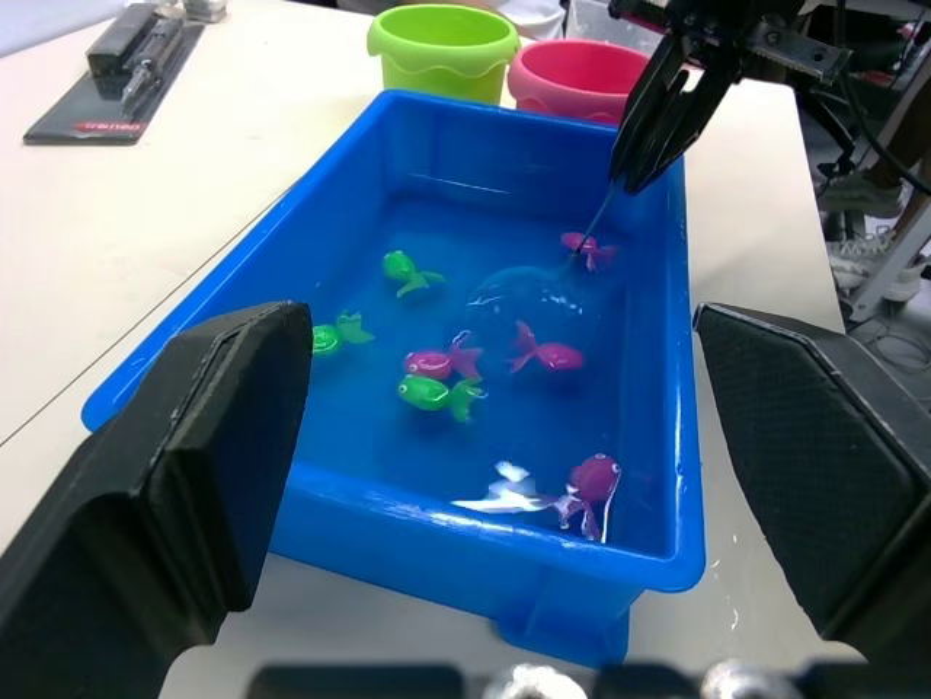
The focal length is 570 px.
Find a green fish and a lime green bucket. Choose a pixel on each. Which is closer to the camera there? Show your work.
Green fish: at (422, 392), depth ≈ 24.6 cm
Lime green bucket: at (438, 50), depth ≈ 38.1 cm
Comparison: 24.6 < 38.1
Closer to the camera: green fish
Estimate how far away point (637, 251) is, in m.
0.309
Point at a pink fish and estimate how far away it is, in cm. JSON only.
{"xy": [554, 356], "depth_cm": 27.3}
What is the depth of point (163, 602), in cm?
6.1
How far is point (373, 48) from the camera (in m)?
0.404
